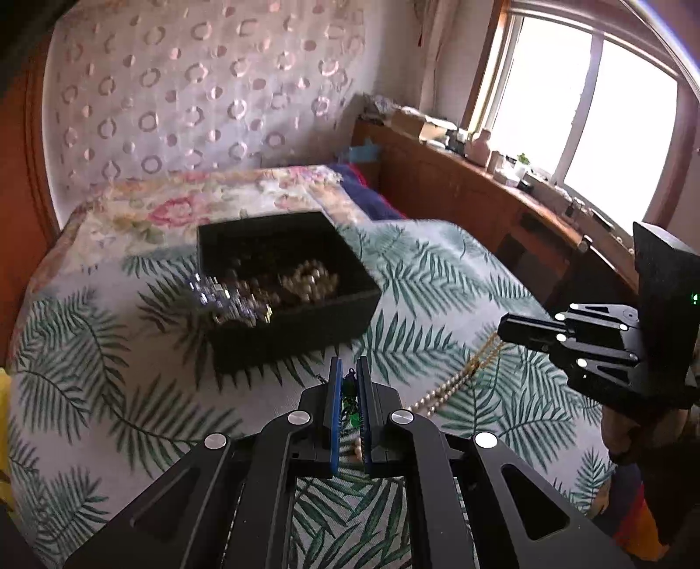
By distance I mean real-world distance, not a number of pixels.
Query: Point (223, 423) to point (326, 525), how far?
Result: 9.7 cm
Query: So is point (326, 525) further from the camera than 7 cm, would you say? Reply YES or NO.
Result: YES
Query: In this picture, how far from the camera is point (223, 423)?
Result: 15.6 cm
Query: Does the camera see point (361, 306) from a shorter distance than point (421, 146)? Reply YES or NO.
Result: YES
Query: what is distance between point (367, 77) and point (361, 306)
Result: 223.7 cm
